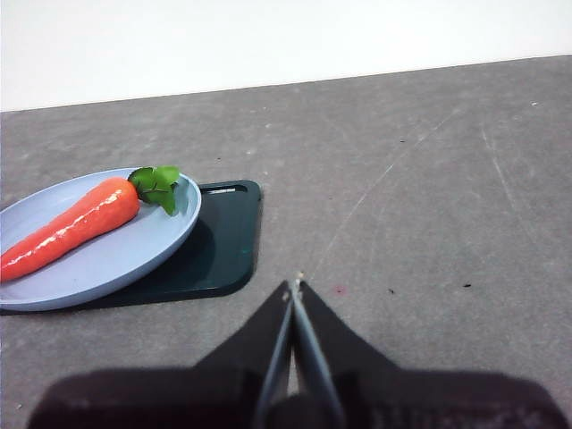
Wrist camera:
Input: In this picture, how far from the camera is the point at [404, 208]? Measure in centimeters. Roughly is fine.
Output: The point at [404, 208] sits about 37 centimeters away.
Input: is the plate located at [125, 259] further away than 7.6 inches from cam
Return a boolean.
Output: true
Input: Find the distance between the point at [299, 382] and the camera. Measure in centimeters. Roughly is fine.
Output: Looks like 11 centimeters.
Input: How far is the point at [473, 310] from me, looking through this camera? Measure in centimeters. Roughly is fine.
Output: Its depth is about 26 centimeters.
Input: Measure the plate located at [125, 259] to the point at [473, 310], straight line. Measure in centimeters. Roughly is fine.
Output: Best guess: 27 centimeters.
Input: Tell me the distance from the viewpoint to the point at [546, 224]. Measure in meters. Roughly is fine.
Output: Estimated at 0.33 meters.
